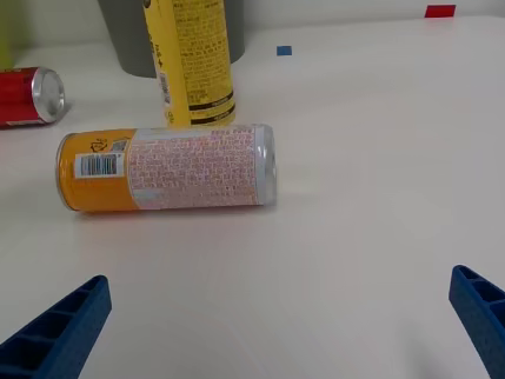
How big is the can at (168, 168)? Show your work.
True span ~ 13.3 cm
Opposite edges: (55, 173), (274, 164)
Span in pixels = sqrt((274 - 55)**2 + (173 - 164)**2) = 219 px
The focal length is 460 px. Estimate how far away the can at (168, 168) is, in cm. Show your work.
Distance = focal length * true span / span in pixels = 460 * 13.3 / 219 = 27.9 cm
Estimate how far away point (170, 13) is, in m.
0.346
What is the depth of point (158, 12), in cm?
34.9
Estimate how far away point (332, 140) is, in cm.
37.9
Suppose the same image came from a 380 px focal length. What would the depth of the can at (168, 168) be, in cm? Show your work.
Distance = focal length * true span / span in pixels = 380 * 13.3 / 219 = 23.1 cm
